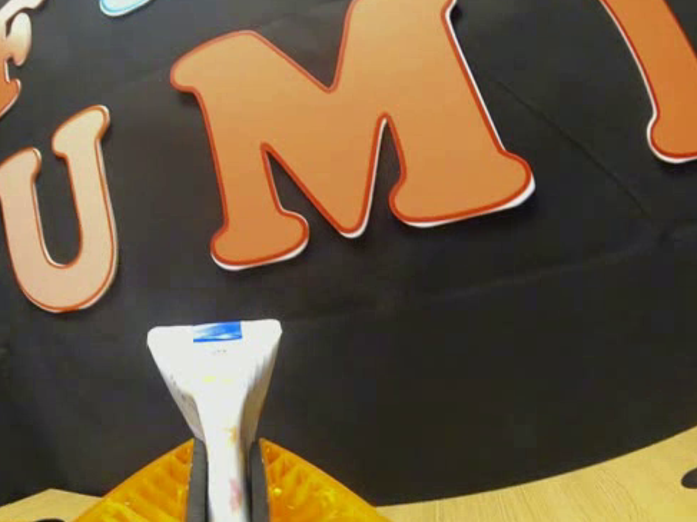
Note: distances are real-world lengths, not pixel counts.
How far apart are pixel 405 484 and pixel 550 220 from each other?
344mm

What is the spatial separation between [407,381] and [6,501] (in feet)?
2.467

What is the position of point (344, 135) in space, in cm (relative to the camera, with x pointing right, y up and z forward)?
(0.0, 14.5, 45.7)

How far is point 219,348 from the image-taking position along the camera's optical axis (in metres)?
0.152

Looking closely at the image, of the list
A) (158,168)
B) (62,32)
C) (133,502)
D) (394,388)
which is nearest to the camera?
(133,502)

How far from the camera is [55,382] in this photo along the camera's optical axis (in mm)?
561

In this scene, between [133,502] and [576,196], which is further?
[576,196]

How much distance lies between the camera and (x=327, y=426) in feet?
1.564

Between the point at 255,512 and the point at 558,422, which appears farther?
the point at 558,422

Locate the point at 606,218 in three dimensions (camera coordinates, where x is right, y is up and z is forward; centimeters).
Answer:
(26.1, 4.3, 40.3)

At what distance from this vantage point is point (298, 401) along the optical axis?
1.582 ft

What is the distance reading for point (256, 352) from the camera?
0.152 m

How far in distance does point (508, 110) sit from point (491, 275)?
0.595 feet

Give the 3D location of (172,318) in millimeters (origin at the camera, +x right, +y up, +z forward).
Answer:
(-206, -80, 514)

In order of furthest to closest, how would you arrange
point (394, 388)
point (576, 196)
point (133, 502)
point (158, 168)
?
point (158, 168), point (394, 388), point (576, 196), point (133, 502)

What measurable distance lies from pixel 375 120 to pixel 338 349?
26.7cm

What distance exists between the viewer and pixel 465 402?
1.458 ft

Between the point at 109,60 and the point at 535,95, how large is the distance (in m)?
0.563

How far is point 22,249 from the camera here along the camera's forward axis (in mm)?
578

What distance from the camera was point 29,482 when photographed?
22.10 inches

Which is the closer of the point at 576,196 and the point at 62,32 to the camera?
the point at 576,196

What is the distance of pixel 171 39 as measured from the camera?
1.683 ft

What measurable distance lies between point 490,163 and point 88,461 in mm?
692
